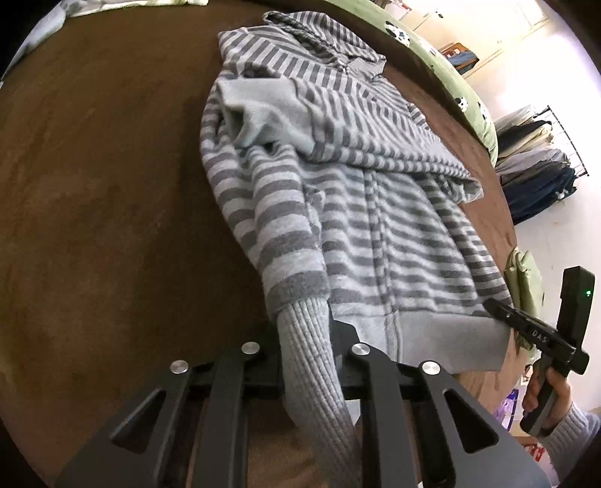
Between pixel <191, 247> and pixel <405, 271>, the one closer to the camera is pixel <191, 247>.
distance from pixel <331, 158> to pixel <187, 118> is roughly 14.4 cm
The z-distance from the camera to pixel <369, 277> is 18.9 cm.
Measured from the camera, pixel <331, 158> sits behind pixel <354, 297> by 4.0 cm.
Along the camera's viewing axis, pixel <405, 86> is 49.3 cm out.
The depth of pixel <187, 118> is 17.1 cm.
